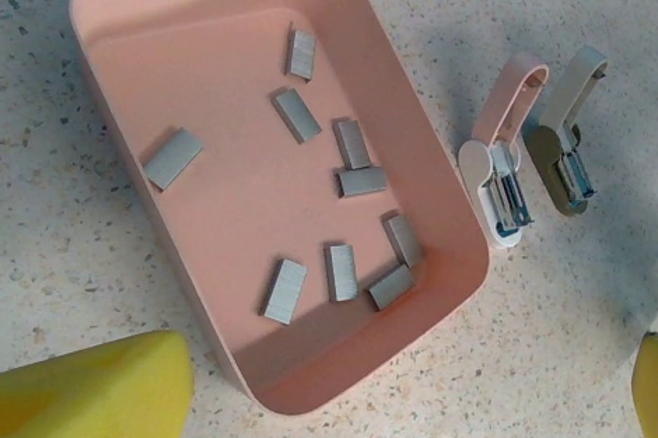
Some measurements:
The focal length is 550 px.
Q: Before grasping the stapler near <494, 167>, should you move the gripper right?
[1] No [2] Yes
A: 2
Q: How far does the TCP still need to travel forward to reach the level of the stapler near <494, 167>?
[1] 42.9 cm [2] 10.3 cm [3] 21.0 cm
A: 3
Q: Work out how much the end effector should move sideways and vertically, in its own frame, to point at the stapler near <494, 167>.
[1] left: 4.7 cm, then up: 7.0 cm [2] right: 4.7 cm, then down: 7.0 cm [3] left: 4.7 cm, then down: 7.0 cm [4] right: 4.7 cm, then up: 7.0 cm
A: 2
